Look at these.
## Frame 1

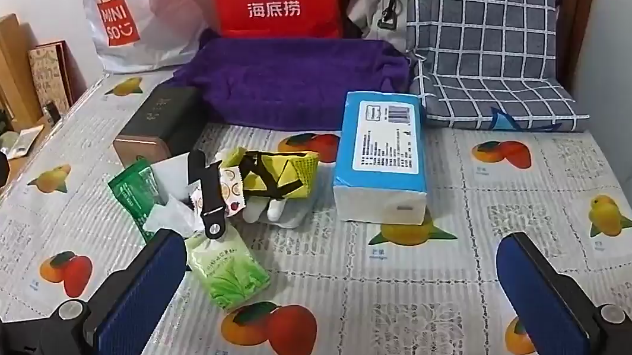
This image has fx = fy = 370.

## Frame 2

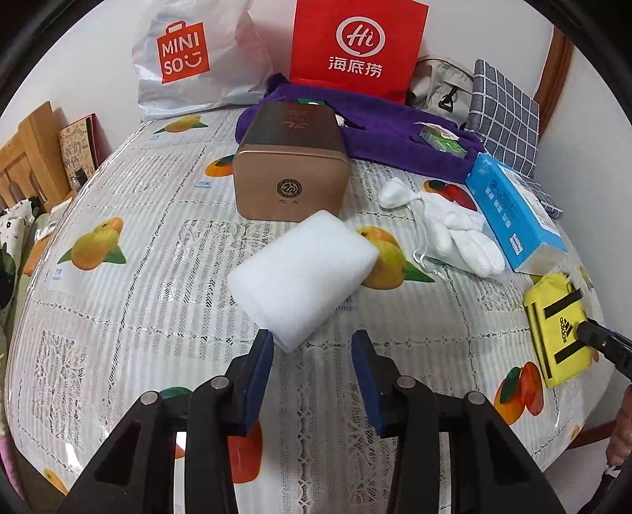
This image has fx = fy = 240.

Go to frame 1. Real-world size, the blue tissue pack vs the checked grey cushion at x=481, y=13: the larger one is the checked grey cushion.
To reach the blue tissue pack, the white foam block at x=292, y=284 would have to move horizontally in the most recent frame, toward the right.
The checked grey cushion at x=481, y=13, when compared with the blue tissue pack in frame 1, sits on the right.
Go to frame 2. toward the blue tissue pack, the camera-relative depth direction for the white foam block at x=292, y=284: farther
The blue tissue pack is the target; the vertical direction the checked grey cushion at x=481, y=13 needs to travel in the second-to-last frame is down.
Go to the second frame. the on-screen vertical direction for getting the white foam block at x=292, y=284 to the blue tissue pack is up
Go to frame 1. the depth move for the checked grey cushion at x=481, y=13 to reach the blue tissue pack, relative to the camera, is closer
